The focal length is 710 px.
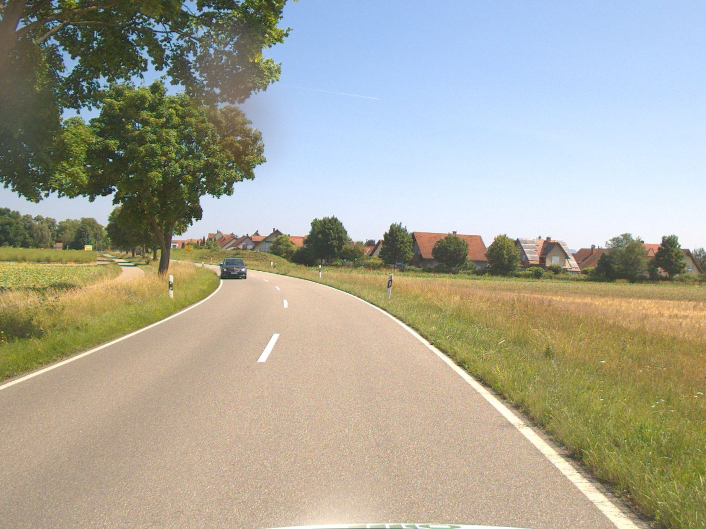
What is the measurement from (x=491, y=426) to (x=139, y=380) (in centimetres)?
469

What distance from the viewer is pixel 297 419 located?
6830 mm

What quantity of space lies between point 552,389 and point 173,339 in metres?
8.30

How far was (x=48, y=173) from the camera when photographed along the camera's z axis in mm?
15838

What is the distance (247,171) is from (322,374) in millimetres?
32823

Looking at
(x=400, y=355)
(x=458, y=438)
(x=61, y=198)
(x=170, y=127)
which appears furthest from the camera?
(x=170, y=127)

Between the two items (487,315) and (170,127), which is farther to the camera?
(170,127)

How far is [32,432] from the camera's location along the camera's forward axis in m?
6.32

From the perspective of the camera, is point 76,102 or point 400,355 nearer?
point 400,355

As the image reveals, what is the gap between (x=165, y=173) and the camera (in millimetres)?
35478

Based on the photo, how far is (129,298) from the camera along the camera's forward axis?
22.6 metres

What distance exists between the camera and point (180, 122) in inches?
1506

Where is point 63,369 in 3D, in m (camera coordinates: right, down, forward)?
(-4.01, 1.39, 9.97)

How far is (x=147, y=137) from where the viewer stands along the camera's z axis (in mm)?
35776

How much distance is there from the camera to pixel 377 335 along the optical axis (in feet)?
47.4

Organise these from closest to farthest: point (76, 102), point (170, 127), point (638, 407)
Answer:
point (638, 407) < point (76, 102) < point (170, 127)

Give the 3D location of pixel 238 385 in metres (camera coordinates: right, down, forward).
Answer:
(-1.39, 1.40, 8.68)

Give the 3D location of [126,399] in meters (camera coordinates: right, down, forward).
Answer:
(-2.46, 1.40, 7.81)

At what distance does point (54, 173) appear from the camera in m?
15.9

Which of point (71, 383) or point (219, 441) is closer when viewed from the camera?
point (219, 441)

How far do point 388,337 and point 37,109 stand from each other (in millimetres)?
7397

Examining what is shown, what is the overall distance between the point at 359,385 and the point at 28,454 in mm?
4048

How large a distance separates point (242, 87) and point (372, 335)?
5.42 m
